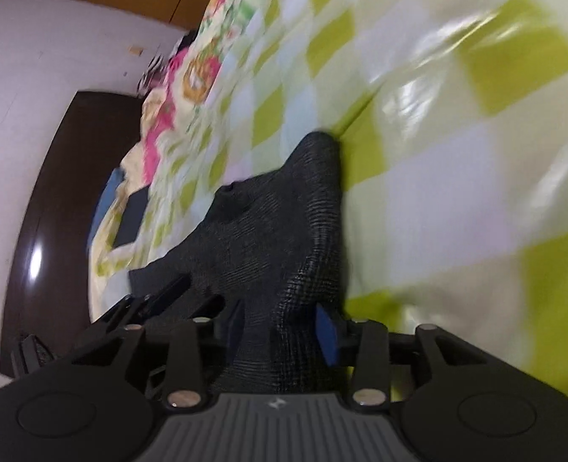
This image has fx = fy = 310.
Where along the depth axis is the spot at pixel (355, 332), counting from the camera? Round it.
0.09 meters from the camera.
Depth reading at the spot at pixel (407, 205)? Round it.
That's 0.12 meters.
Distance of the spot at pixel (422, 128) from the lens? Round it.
Around 0.12 meters.
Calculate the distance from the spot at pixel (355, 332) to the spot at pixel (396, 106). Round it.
Around 0.10 meters, point to point.
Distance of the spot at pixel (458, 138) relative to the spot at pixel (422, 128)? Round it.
About 0.02 meters, straight-line.
